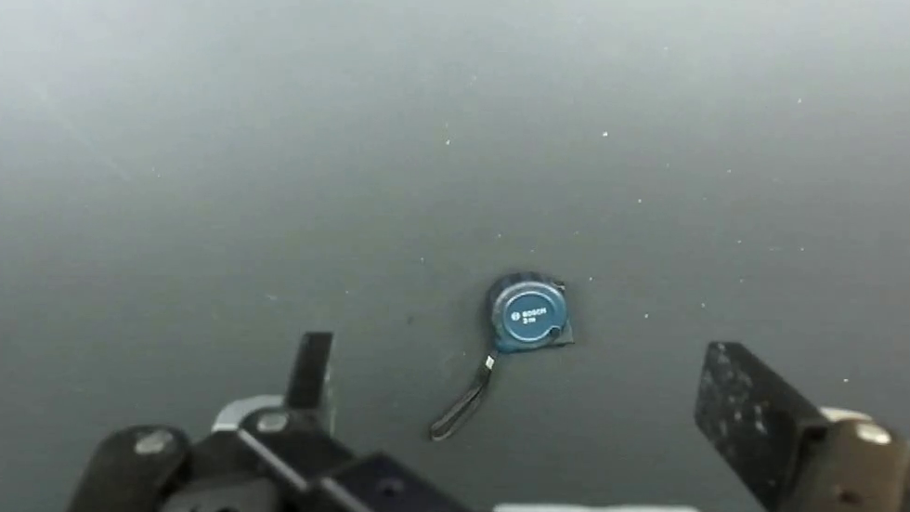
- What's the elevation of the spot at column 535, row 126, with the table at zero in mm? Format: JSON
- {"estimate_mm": 0}
